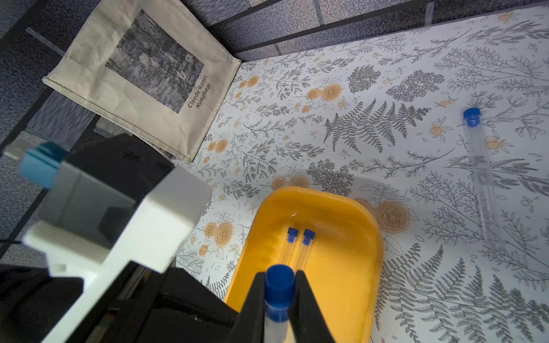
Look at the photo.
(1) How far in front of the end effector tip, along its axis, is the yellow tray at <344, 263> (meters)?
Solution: Approx. 0.114 meters.
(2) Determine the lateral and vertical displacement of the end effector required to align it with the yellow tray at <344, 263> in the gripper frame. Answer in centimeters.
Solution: 8.6 centimeters right, 12.4 centimeters down.
